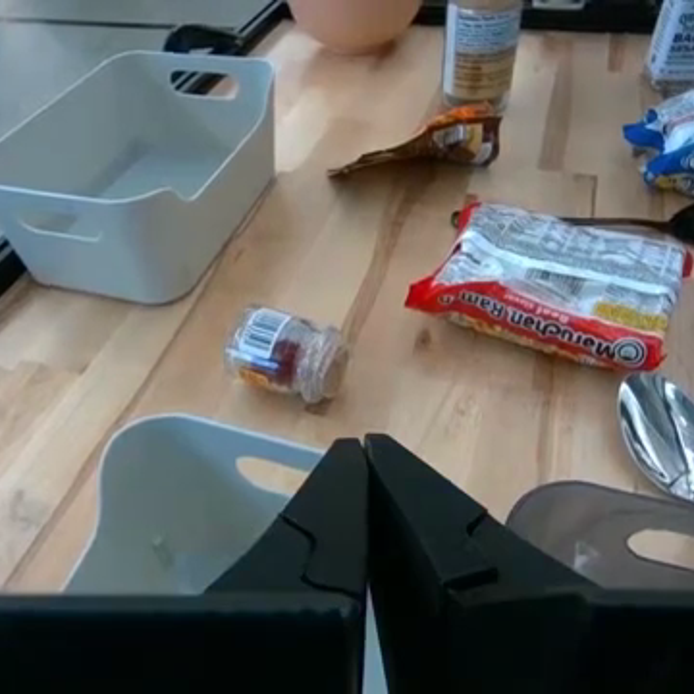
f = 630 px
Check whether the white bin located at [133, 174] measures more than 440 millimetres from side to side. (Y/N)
N.

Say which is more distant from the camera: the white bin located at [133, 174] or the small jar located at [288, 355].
The white bin.

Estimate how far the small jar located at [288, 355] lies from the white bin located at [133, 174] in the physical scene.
268 millimetres.

